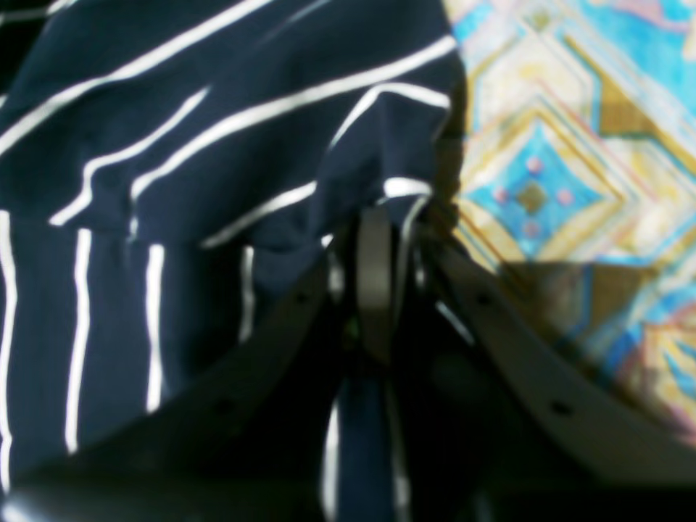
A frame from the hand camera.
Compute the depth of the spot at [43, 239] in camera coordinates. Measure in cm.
It's about 13.8 cm away.
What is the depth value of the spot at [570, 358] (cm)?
Close to 10.5 cm.
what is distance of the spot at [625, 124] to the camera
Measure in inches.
Maybe 4.2 in.
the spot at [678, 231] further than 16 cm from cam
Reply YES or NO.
NO
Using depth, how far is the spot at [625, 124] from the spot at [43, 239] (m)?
~0.182 m
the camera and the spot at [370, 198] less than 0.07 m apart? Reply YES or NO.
NO
